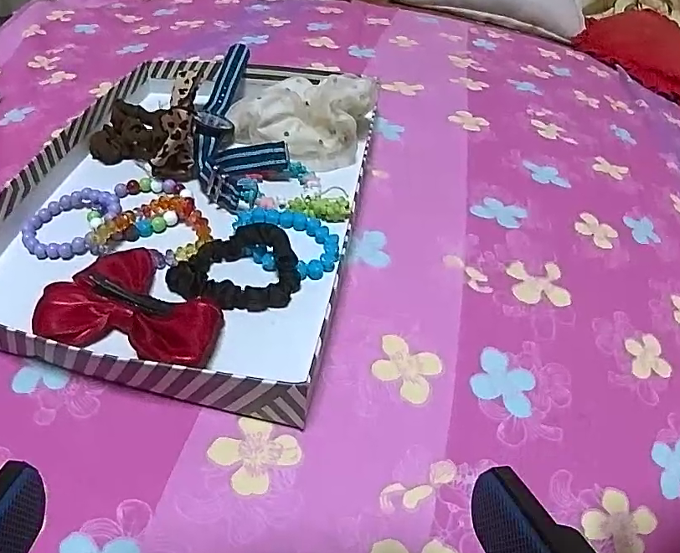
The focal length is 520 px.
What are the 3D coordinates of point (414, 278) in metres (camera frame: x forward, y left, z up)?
(0.307, -0.045, -0.001)

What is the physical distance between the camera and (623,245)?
1.192 feet

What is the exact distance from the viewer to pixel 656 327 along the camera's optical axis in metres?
0.304

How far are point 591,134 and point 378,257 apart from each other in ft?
1.134

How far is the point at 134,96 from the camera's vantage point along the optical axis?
43.4 centimetres

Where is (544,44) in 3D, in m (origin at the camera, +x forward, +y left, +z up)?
(0.742, -0.346, 0.381)

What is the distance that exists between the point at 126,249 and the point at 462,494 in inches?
9.36

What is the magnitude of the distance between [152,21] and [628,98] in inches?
27.37

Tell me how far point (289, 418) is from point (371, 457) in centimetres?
4.1

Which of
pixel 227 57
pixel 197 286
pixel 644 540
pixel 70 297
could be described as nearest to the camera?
pixel 644 540

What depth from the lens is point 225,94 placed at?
0.427 meters

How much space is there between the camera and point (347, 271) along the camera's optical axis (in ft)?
1.004

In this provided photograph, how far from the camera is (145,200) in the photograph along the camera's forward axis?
0.337 m

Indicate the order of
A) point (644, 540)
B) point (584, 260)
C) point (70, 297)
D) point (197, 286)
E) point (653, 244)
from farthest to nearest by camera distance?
point (653, 244) → point (584, 260) → point (197, 286) → point (70, 297) → point (644, 540)

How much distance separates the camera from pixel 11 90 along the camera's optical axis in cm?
48.6

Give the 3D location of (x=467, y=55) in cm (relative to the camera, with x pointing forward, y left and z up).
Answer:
(62.6, -17.6, 29.1)

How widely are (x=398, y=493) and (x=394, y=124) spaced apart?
33.4 centimetres

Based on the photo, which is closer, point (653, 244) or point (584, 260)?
point (584, 260)

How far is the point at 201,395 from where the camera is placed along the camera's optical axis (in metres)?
0.221

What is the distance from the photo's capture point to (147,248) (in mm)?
296

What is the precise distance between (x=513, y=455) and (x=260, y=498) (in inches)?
4.79

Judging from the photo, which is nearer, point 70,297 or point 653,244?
point 70,297

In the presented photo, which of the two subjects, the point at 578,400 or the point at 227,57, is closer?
the point at 578,400
